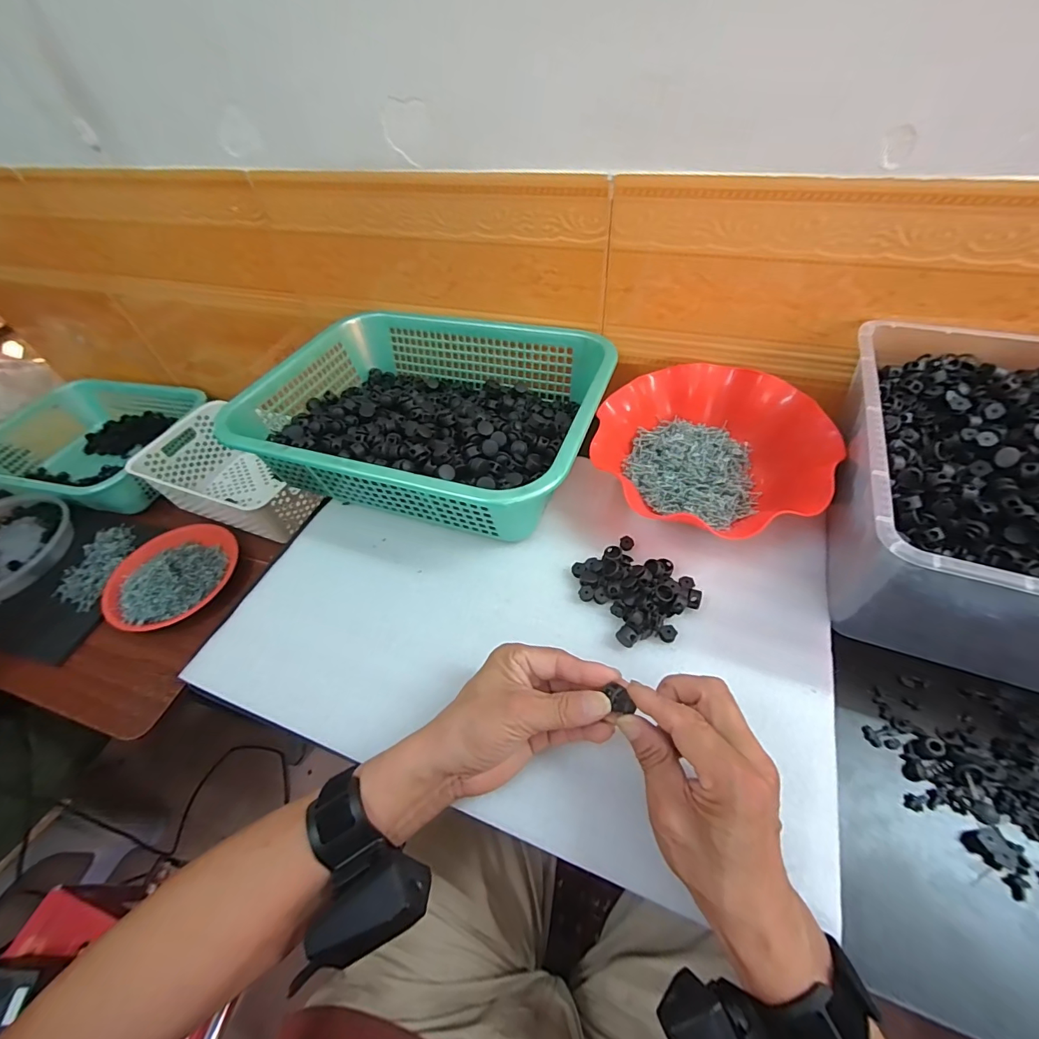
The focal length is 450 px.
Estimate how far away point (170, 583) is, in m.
0.689
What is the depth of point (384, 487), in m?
0.479
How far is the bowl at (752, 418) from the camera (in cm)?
47.3
